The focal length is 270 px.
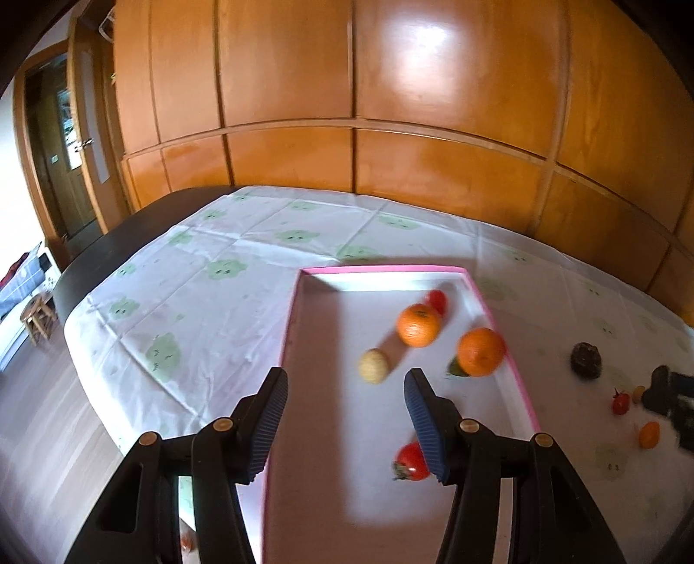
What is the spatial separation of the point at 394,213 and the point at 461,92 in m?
0.27

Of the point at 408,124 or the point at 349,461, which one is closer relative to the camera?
the point at 349,461

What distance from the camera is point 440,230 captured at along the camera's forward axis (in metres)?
0.41

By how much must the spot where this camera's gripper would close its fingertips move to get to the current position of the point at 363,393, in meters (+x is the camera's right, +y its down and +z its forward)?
(0.015, 0.037, 0.072)

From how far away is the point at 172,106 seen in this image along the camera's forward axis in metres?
0.54

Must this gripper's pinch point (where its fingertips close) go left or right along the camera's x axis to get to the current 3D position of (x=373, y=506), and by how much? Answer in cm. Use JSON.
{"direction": "right", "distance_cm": 1.9}

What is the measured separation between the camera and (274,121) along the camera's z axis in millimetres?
496

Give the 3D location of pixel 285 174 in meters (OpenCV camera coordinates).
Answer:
(-0.142, -0.308, 0.578)

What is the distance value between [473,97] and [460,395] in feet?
1.52

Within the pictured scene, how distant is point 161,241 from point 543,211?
29.11 inches

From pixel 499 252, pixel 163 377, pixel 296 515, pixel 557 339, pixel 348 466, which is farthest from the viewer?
pixel 499 252

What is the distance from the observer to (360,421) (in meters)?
0.18

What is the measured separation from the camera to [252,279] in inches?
12.57

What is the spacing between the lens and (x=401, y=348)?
23.5 centimetres

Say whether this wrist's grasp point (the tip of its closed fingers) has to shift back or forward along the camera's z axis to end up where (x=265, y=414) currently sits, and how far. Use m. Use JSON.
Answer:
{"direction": "back", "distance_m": 0.047}

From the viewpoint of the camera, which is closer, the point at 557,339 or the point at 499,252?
the point at 557,339

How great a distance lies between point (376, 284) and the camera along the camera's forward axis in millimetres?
289

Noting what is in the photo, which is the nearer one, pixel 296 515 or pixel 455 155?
pixel 296 515

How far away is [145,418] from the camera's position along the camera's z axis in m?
0.17

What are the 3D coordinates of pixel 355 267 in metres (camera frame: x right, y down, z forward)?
(0.012, -0.037, 0.284)

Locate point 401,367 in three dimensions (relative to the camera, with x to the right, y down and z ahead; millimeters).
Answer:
(49, 56, 220)

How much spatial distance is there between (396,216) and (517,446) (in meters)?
0.42

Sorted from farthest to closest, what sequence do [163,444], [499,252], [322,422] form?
[499,252] > [322,422] > [163,444]

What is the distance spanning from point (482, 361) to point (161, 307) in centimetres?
36.1

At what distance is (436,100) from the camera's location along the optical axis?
0.35 m

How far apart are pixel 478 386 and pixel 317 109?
558 millimetres

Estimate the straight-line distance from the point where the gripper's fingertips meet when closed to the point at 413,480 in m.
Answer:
0.09
